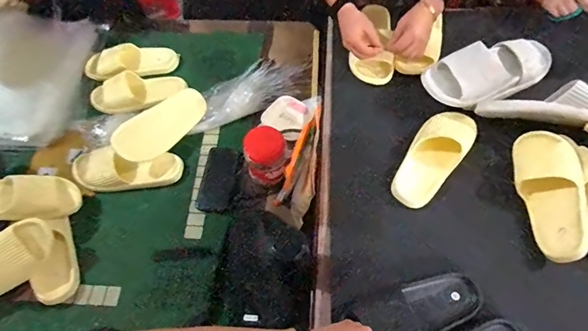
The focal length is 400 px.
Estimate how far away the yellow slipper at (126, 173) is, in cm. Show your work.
Opposite edges: (71, 168), (184, 168)
True size across the line of sight ≈ 26.1 cm
Size in the image = 184 - 71 = 113 px
Depth = focal length * true size / size in the image = 400 * 26.1 / 113 = 92.4 cm
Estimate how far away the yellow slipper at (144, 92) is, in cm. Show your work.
Opposite edges: (90, 102), (185, 81)
True size across the line of sight ≈ 25.5 cm
Size in the image = sqrt((185 - 90)^2 + (102 - 81)^2) = 97 px
Depth = focal length * true size / size in the image = 400 * 25.5 / 97 = 105.2 cm
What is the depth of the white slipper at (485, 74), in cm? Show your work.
Opposite edges: (432, 97), (545, 46)
True size across the line of sight ≈ 27.3 cm
Size in the image = sqrt((545 - 432)^2 + (97 - 46)^2) = 124 px
Depth = focal length * true size / size in the image = 400 * 27.3 / 124 = 88.1 cm
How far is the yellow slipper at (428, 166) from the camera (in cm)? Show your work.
Opposite edges: (464, 114), (399, 201)
True size across the line of sight ≈ 22.4 cm
Size in the image = sqrt((464 - 399)^2 + (201 - 114)^2) = 109 px
Depth = focal length * true size / size in the image = 400 * 22.4 / 109 = 82.2 cm
